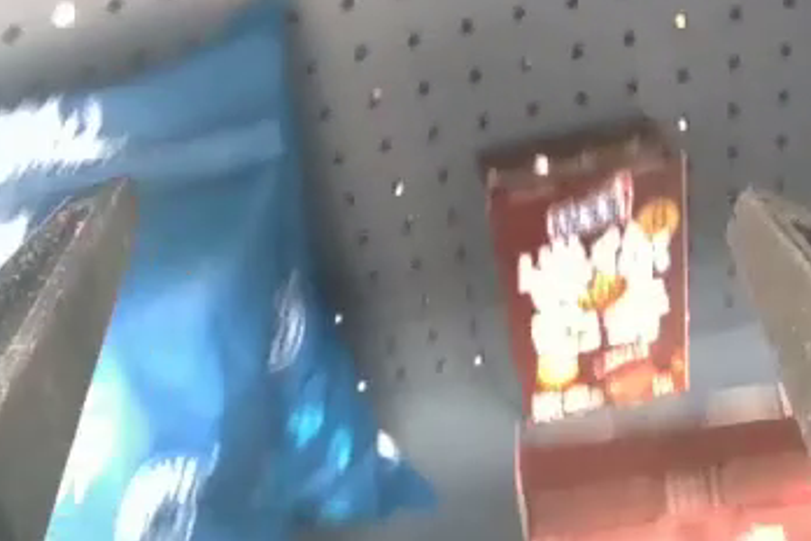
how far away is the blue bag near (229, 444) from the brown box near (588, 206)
0.200 m.

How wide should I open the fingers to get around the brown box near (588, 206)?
0.090 m.

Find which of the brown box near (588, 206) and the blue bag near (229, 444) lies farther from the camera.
The brown box.

